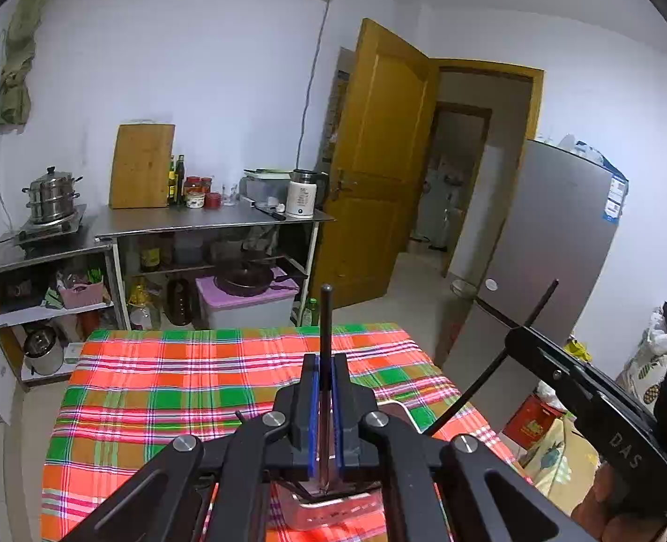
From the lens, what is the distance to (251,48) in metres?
1.218

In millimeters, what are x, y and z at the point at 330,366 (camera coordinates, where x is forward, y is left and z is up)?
(109, 1, -38)

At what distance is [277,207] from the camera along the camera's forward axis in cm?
146.8

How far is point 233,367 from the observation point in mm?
488

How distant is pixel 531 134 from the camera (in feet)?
4.093

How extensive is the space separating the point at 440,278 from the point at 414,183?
1.408m

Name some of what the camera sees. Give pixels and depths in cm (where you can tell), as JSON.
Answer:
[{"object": "thin dark chopstick", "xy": [326, 316]}, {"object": "grey fridge", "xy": [551, 250], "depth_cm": 91.1}, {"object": "clear container", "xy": [330, 513]}, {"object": "plaid tablecloth", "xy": [166, 382], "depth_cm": 40.8}, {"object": "steel counter", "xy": [218, 222], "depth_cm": 118.4}, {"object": "steamer pot", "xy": [52, 194]}]

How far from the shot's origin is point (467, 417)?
0.455 metres

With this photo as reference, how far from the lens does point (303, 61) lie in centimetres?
143.3

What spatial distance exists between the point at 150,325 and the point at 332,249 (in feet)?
3.781

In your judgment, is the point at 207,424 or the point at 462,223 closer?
the point at 207,424

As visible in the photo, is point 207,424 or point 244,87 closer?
point 207,424

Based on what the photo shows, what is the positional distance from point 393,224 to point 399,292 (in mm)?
729

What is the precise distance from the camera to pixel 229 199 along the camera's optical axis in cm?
155.0

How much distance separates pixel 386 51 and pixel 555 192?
1239 mm

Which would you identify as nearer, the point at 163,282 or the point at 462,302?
the point at 163,282

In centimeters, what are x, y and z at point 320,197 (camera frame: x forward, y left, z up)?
(149.0, 6.7, 38.9)

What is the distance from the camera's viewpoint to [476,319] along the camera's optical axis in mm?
1214
